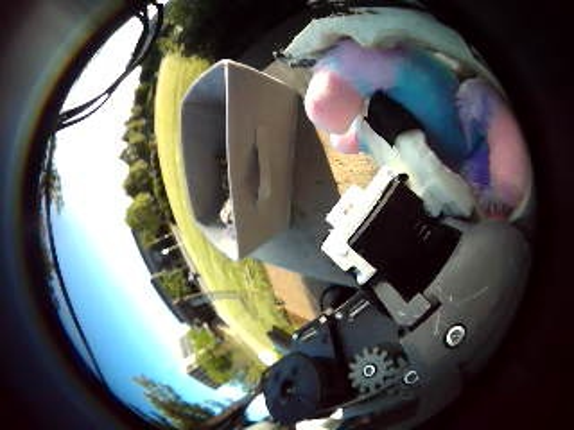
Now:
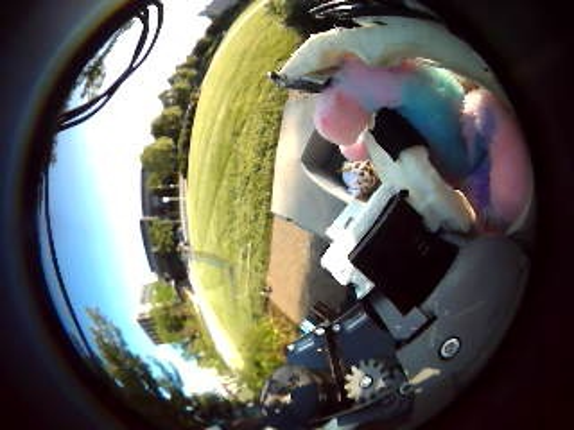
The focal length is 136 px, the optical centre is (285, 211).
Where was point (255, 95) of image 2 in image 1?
hidden
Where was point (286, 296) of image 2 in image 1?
[299, 304]
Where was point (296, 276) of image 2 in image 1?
[297, 284]
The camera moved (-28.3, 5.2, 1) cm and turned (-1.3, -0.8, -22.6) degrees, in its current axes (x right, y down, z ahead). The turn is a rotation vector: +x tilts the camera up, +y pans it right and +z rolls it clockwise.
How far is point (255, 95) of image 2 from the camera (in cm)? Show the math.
Same point in image 1: hidden, so can't triangulate
Depth by eye ≈ 167.8 cm
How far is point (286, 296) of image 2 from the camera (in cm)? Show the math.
Same point in image 1: (299, 304)
Lens distortion: too large to triangulate
Depth by eye ≈ 159.0 cm
